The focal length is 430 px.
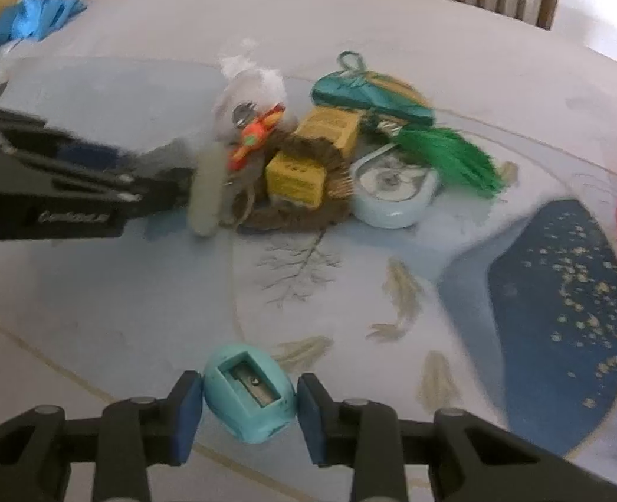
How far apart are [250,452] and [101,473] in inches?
4.77

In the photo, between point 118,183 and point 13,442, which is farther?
point 118,183

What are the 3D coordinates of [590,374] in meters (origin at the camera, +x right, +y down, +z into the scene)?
(0.150, 0.060, 0.190)

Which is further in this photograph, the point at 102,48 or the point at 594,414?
the point at 102,48

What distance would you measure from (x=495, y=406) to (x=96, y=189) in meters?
0.199

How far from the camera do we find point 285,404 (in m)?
0.129

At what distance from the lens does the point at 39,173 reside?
0.145 metres

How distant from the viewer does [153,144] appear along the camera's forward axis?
30.3cm

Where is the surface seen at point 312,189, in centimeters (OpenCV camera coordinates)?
(0.3, -3.3, 23.3)

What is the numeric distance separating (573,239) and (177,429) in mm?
260

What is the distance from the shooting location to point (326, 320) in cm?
21.1

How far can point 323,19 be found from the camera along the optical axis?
44.6 cm

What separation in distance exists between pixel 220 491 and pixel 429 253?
16.1cm

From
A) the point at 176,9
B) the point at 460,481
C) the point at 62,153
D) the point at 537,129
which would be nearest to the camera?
the point at 460,481

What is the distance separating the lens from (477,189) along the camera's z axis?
0.884 feet

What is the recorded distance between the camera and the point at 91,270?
0.230 meters

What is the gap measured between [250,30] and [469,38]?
240 mm

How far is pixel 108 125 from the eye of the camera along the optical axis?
32.5 cm

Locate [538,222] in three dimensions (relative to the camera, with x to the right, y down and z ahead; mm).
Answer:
(148, -20, 254)

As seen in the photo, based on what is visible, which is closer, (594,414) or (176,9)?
(594,414)

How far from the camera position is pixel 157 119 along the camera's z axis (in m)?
0.324

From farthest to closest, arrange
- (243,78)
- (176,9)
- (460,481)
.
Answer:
(176,9), (243,78), (460,481)

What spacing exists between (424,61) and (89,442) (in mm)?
408
